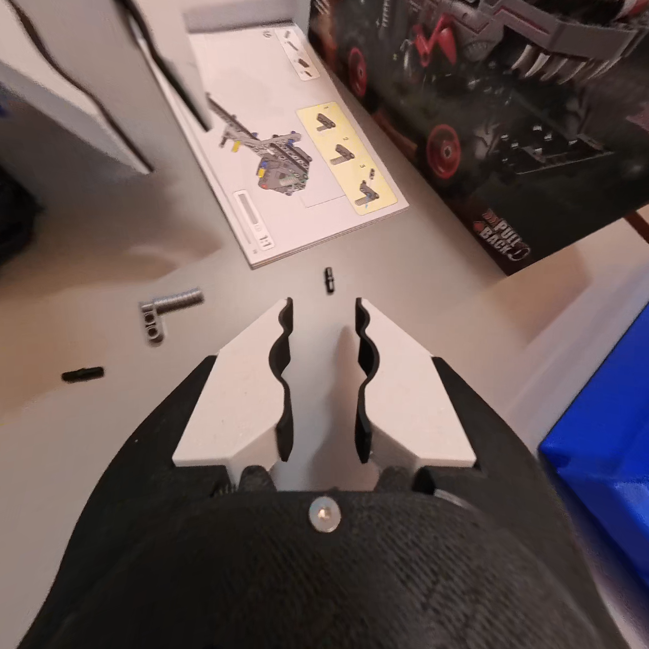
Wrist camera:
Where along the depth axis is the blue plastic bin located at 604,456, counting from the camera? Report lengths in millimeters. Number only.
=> 135
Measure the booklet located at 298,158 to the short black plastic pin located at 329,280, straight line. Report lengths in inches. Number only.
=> 3.9
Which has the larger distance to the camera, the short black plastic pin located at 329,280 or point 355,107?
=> point 355,107
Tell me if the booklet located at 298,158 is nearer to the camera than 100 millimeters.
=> No
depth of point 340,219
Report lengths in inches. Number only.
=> 7.6
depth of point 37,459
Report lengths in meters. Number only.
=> 0.127
